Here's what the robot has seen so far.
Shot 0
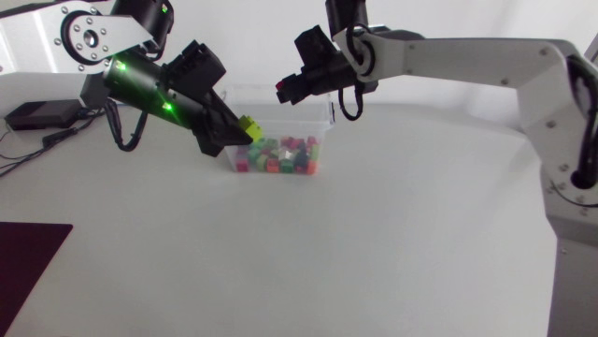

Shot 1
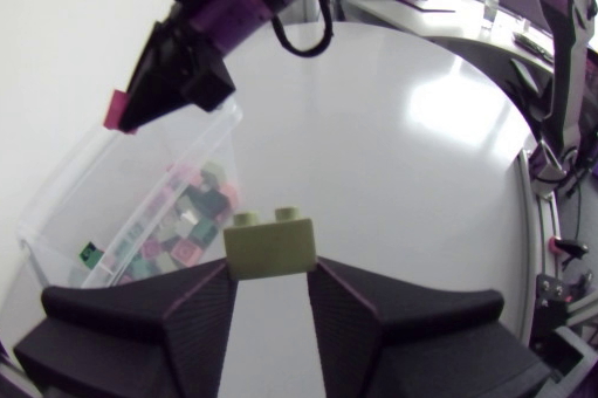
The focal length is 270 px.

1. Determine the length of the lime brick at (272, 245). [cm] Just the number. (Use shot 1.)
3.3
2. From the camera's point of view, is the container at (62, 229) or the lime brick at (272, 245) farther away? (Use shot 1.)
container
